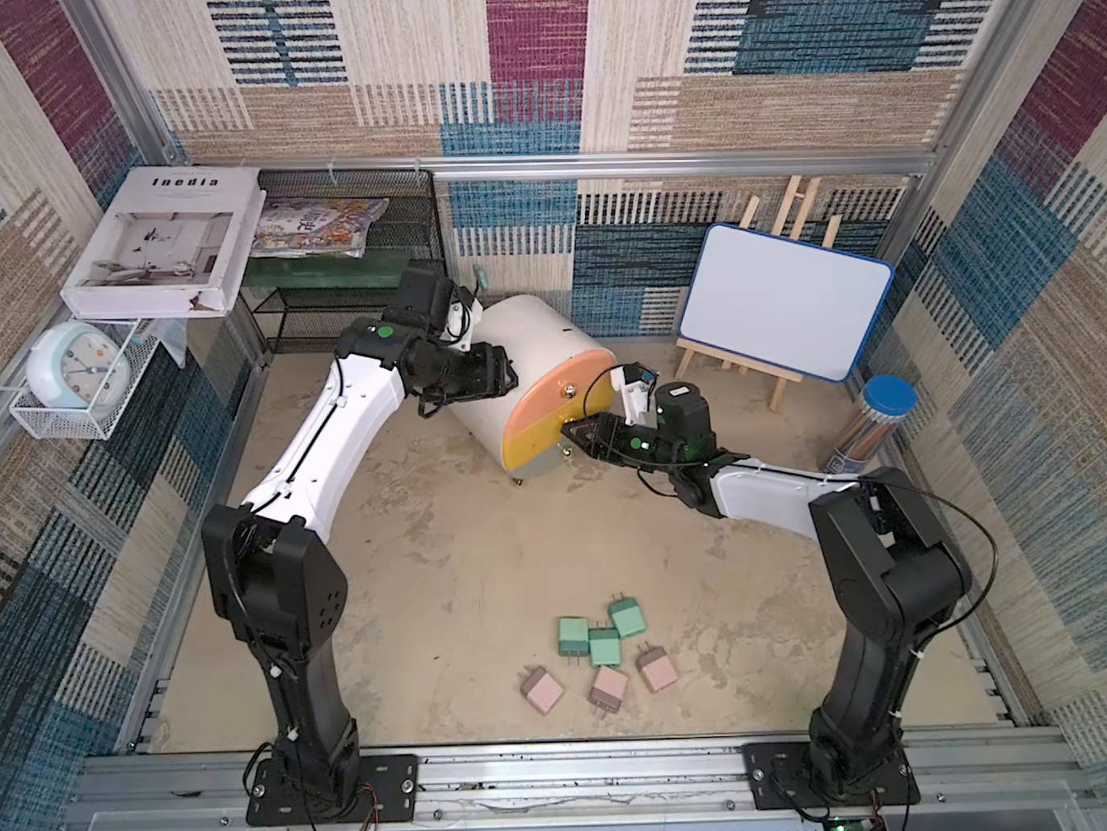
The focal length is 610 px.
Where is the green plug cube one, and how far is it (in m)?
(629, 620), 0.865 m
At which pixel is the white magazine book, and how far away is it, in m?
(170, 242), 0.762 m
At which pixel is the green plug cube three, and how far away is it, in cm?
(604, 642), 84.6 cm
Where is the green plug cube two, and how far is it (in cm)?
(574, 639), 84.3 cm
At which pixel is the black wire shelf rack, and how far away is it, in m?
(292, 303), 1.170 m
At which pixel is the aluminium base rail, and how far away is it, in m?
(664, 808), 0.739 m
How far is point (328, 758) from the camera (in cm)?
63.3
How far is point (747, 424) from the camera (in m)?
1.12
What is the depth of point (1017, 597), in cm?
84.5
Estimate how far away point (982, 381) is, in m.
0.90
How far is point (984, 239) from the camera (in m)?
0.89
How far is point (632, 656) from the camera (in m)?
0.85
